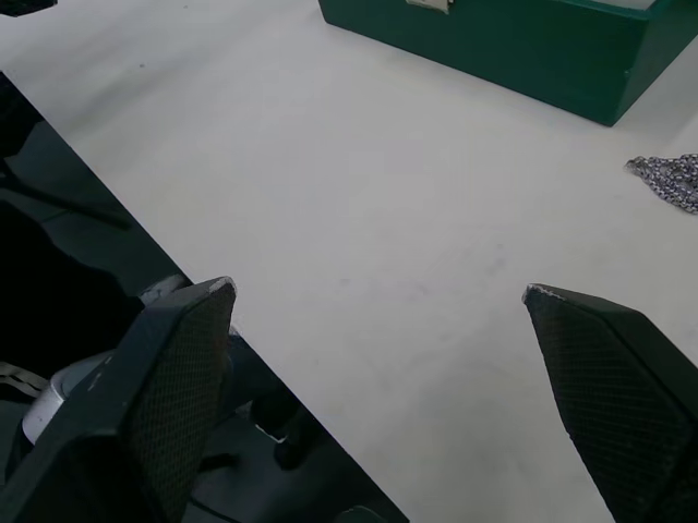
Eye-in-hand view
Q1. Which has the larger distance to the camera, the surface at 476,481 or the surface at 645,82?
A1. surface at 645,82

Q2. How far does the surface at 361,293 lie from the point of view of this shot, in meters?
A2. 0.193

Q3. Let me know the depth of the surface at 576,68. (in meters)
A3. 0.193

